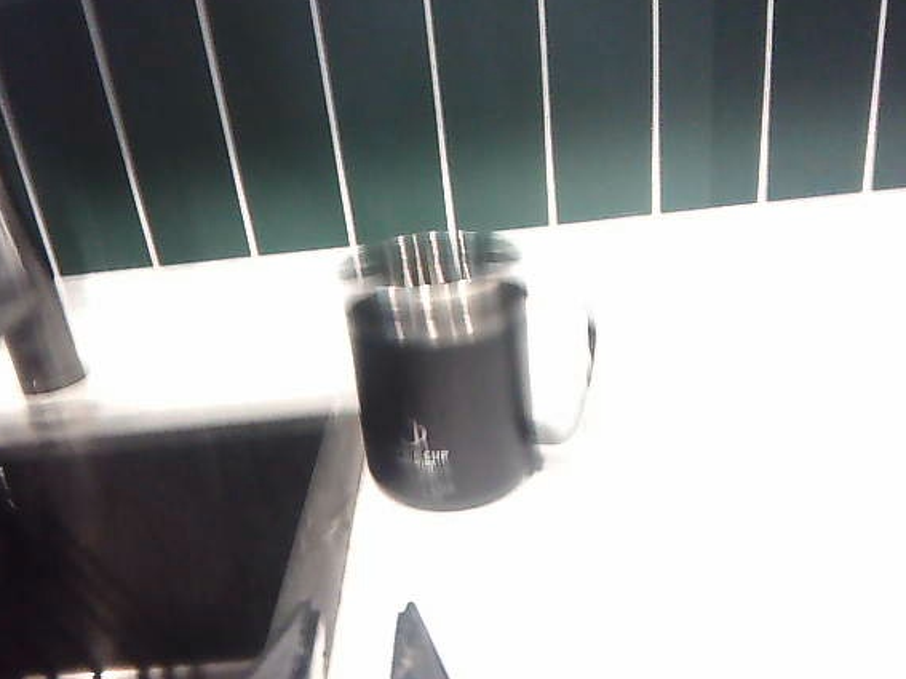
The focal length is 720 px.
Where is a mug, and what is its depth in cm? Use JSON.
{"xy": [437, 309], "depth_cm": 28.8}
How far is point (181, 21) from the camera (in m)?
0.501
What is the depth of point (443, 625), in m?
0.271
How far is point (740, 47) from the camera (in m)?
0.502
